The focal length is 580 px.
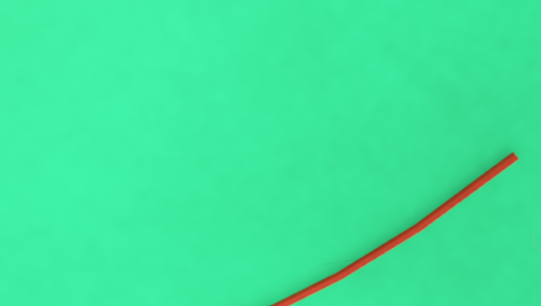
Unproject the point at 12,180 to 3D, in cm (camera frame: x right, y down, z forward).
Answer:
(-9.9, 1.1, 22.2)

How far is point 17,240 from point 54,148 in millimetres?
48

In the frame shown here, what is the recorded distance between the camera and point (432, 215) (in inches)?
10.25

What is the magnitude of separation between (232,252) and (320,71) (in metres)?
0.09

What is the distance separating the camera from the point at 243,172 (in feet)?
0.78

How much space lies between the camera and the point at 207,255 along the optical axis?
0.26 meters

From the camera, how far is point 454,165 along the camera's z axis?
0.824 ft

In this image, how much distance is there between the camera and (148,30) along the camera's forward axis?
19.9 cm

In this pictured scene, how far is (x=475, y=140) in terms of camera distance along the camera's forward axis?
246mm

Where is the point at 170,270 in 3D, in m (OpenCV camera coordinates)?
(-0.044, 0.052, 0.258)

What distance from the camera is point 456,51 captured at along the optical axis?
222 millimetres

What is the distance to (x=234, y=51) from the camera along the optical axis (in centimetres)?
20.8

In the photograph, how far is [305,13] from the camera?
0.20m

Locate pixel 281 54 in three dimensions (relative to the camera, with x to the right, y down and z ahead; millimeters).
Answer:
(4, -36, 211)
